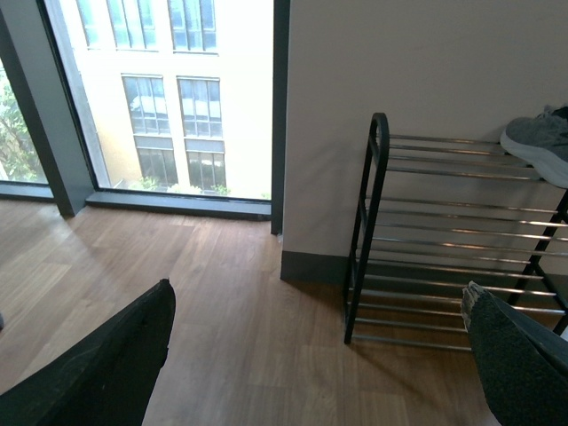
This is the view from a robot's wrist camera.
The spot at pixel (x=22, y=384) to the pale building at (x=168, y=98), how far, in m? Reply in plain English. 1.275m or so.
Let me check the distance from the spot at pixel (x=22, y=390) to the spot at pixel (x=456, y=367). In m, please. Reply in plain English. They're about 0.882m apart.
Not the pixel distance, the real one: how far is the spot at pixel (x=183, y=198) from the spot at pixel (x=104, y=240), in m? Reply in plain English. Looks like 0.324m.
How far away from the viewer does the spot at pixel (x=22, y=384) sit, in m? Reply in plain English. 0.060m from the camera.
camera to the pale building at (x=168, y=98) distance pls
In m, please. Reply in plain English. Looks like 1.206m.
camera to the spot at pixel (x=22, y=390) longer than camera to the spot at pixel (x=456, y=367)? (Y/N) N.
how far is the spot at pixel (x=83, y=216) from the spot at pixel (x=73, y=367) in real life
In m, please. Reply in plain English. Approximately 1.413m.
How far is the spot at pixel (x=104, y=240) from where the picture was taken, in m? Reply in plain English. I'd say 1.173m.
